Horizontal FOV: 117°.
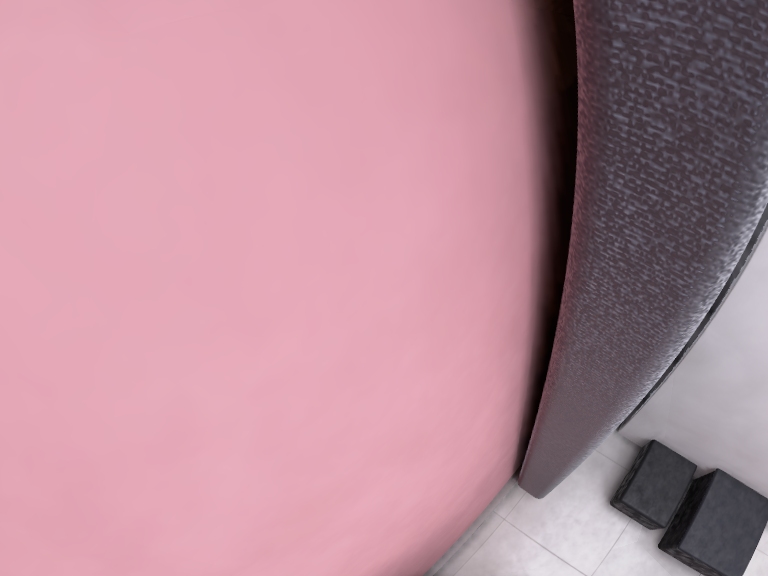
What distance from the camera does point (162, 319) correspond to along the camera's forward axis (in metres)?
0.146

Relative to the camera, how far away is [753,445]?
2.909 ft

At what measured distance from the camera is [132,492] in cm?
16.3

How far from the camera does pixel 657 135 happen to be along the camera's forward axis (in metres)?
0.197

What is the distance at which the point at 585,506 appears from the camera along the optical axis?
1557 mm

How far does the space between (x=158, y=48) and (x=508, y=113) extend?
0.825 feet

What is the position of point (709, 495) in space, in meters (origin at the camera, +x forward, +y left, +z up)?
(1.093, -1.532, -0.976)

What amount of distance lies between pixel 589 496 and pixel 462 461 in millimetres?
1531

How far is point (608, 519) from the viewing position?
1466 mm

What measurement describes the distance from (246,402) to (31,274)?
0.457ft

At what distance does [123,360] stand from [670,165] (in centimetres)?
35.0

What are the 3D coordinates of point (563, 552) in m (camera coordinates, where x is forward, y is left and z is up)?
(1.446, -0.928, -1.368)

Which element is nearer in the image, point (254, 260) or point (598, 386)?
point (254, 260)

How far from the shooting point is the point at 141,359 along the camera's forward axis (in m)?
0.144

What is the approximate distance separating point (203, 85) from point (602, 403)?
2.068ft

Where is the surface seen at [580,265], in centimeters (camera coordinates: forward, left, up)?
(36.0, -20.8, 2.4)

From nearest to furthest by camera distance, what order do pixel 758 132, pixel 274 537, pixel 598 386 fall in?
pixel 758 132
pixel 274 537
pixel 598 386

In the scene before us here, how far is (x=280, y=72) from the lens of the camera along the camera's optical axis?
0.443 ft

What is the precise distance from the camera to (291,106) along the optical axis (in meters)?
0.147

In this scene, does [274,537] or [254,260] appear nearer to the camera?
[254,260]

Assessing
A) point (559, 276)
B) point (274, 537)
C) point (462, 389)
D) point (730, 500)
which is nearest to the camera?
point (274, 537)

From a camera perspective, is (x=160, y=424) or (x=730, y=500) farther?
(x=730, y=500)

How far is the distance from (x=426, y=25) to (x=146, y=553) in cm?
39.3
